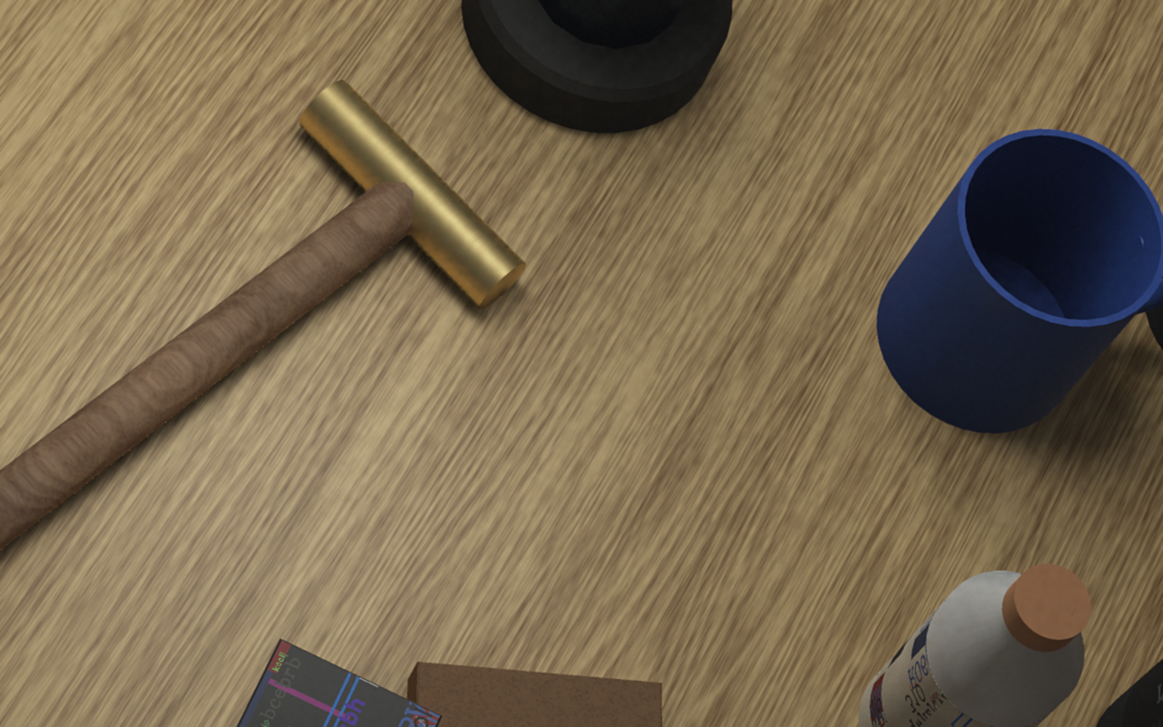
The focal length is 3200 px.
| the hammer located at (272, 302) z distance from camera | 1.29 m |
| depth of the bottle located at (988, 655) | 1.19 m |
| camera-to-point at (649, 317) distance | 1.35 m |
